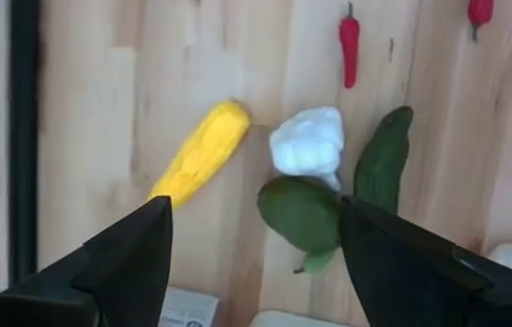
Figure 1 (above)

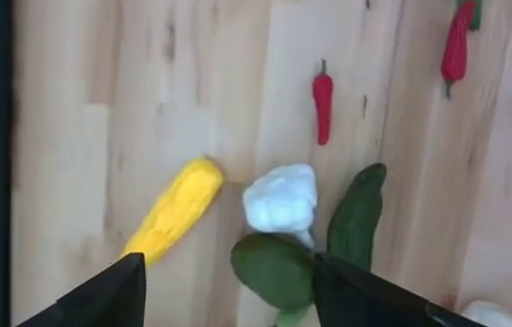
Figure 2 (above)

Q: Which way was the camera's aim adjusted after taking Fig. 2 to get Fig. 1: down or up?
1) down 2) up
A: 1
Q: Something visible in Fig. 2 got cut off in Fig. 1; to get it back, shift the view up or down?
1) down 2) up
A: 2
